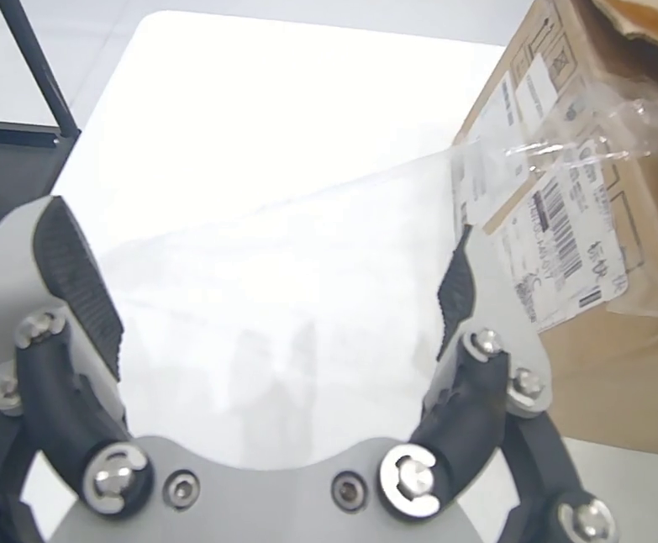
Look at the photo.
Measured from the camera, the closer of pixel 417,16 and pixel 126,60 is pixel 126,60.
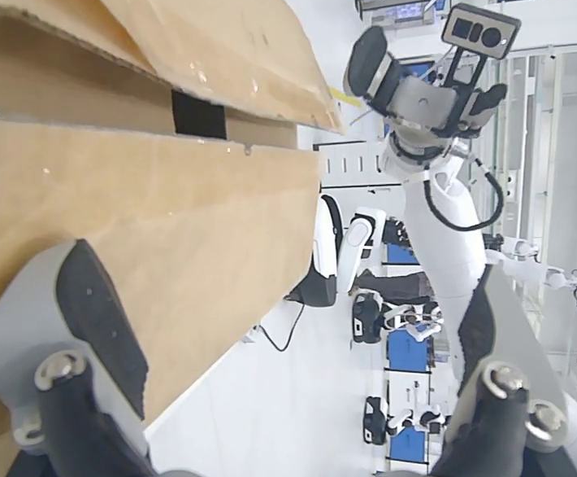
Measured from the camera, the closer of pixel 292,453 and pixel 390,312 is pixel 292,453.
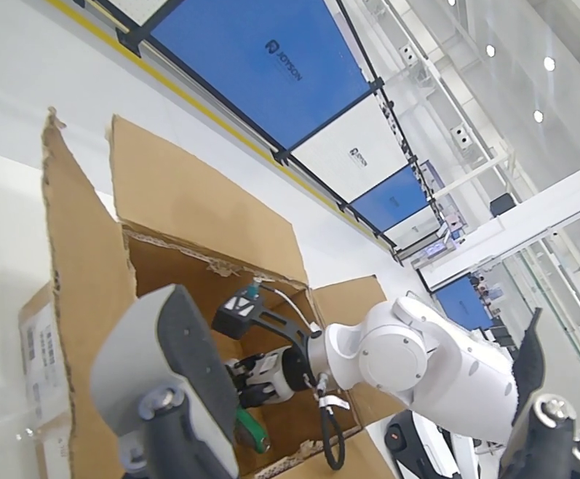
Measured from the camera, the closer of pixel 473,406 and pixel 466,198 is pixel 473,406.
